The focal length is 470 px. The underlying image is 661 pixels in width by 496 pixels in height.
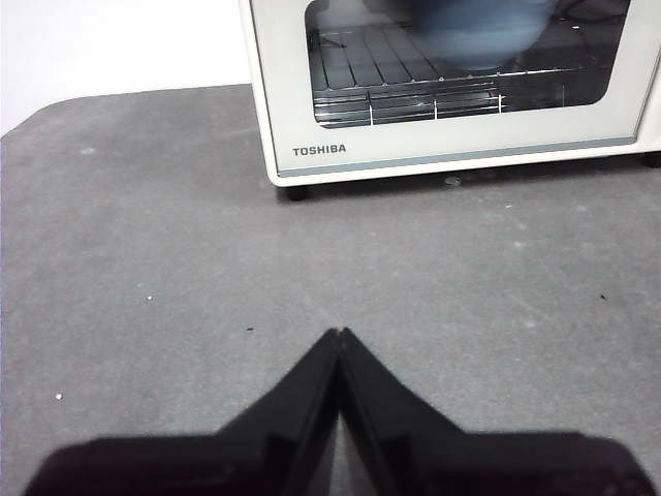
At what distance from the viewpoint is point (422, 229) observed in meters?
0.362

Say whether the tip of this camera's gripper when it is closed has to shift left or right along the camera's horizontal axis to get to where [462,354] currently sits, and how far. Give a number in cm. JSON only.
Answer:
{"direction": "right", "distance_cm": 6.8}

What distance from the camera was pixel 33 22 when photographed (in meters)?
0.633

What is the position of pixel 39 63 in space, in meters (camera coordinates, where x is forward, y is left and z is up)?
(0.665, 0.423, 0.263)

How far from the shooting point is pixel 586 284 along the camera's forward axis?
30.1 cm

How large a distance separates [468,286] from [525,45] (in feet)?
0.583

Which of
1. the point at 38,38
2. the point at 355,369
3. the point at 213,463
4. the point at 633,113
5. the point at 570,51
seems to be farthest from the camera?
the point at 38,38

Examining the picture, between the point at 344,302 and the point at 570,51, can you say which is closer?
the point at 344,302

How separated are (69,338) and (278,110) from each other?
206 mm

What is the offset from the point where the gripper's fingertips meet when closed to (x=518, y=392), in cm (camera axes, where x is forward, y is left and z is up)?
(11.7, -9.1, -4.4)

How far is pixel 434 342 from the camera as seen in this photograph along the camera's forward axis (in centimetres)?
27.0

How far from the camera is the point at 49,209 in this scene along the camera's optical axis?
16.78 inches

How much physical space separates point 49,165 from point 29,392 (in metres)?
0.326

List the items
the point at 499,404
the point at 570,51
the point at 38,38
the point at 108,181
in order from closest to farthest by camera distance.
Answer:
1. the point at 499,404
2. the point at 570,51
3. the point at 108,181
4. the point at 38,38

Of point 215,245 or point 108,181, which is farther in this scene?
point 108,181

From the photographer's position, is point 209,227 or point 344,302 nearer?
point 344,302

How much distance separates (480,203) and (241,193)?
210 millimetres

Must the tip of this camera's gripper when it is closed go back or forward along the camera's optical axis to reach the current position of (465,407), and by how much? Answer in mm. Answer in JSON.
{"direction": "forward", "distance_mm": 112}

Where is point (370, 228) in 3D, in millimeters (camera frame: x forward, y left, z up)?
(368, -25, 16)

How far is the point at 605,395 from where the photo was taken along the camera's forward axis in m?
0.235

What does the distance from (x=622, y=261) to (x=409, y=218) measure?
0.492 feet

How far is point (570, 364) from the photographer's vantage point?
25.2cm

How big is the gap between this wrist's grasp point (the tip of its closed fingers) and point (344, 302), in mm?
180

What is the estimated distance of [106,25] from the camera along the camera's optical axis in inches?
25.39

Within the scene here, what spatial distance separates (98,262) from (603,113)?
0.403 meters

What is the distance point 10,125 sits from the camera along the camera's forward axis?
2.331 ft

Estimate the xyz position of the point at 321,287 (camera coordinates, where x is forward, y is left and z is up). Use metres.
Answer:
(0.315, 0.011, -0.026)
